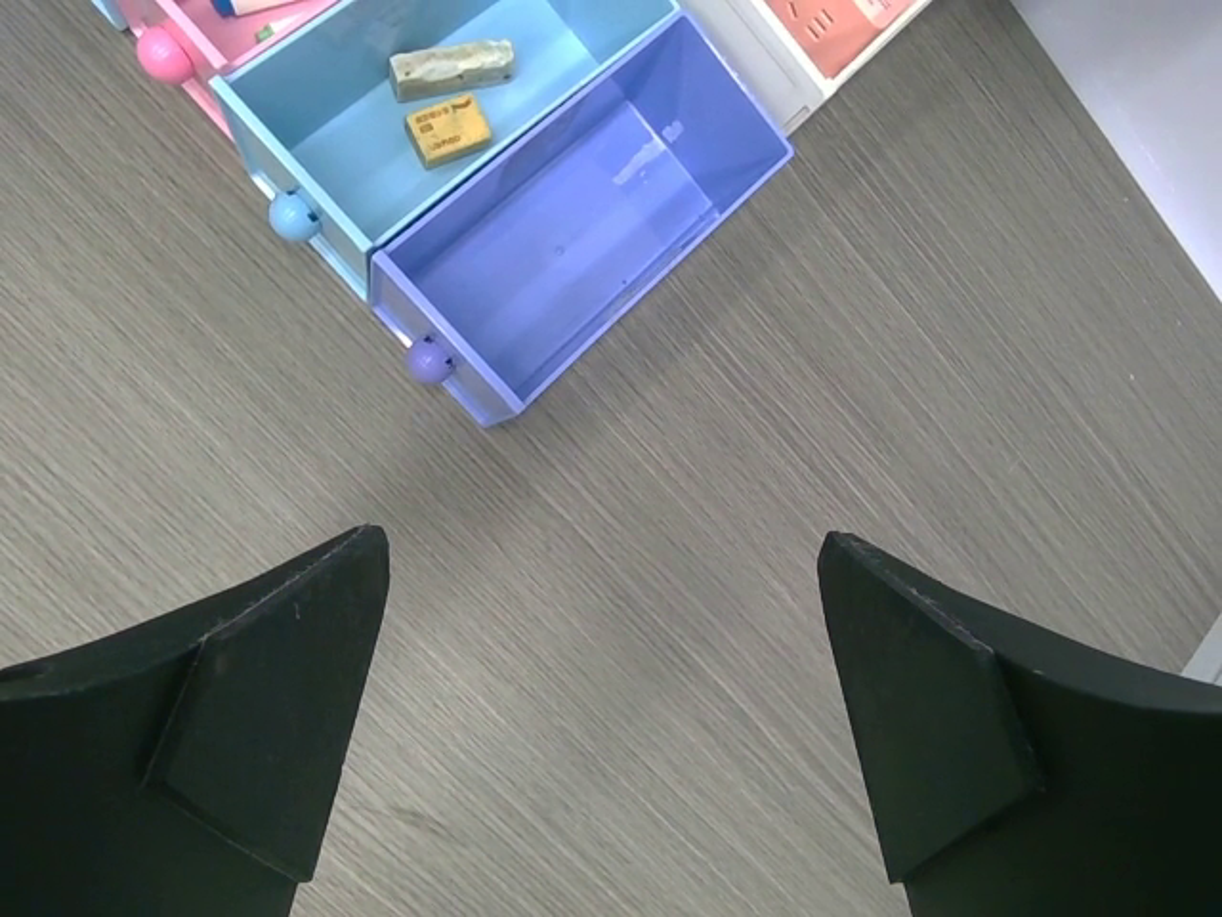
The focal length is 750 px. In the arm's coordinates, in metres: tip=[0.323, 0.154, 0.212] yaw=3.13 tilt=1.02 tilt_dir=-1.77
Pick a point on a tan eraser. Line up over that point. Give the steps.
Tan eraser: at (478, 65)
Where the gripper would land: (478, 546)
Error right in the image ≈ -0.009 m
Error up in the image ≈ 0.208 m
Image right, in the arm's axes = (cos(yaw), sin(yaw)) = (cos(3.13), sin(3.13)) = (-1.000, 0.012)
Image up, in the arm's axes = (-sin(yaw), cos(yaw)) = (-0.012, -1.000)
Move = error right * image right + error up * image up = -0.009 * (-1.000, 0.012) + 0.208 * (-0.012, -1.000) = (0.007, -0.208) m
Target = tip + move = (0.323, 0.154) + (0.007, -0.208) = (0.330, -0.054) m
Length of the move = sqrt(0.007^2 + (-0.208)^2) = 0.208 m
Lined up to begin with (within 0.02 m)? 0.208 >= 0.02, so no
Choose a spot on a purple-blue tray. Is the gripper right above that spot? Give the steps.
Purple-blue tray: at (527, 262)
Where the gripper would land: (478, 546)
Error right in the image ≈ 0.018 m
Error up in the image ≈ 0.131 m
Image right, in the arm's axes = (cos(yaw), sin(yaw)) = (cos(3.13), sin(3.13)) = (-1.000, 0.012)
Image up, in the arm's axes = (-sin(yaw), cos(yaw)) = (-0.012, -1.000)
Move = error right * image right + error up * image up = 0.018 * (-1.000, 0.012) + 0.131 * (-0.012, -1.000) = (-0.020, -0.131) m
Target = tip + move = (0.323, 0.154) + (-0.020, -0.131) = (0.303, 0.023) m
Length of the move = sqrt((-0.020)^2 + (-0.131)^2) = 0.133 m
Lined up (within 0.02 m)? 0.133 >= 0.02, so no
